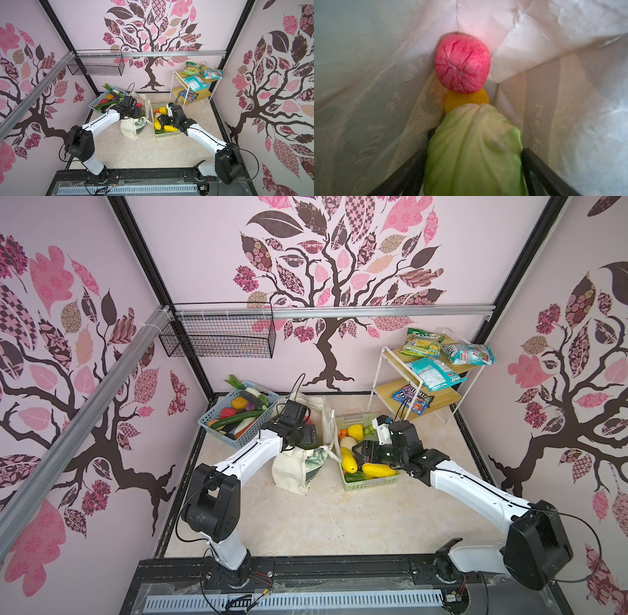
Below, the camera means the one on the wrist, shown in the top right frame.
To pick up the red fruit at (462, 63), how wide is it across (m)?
Close to 0.058 metres.
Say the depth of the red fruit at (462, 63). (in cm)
That's 10.5 centimetres.
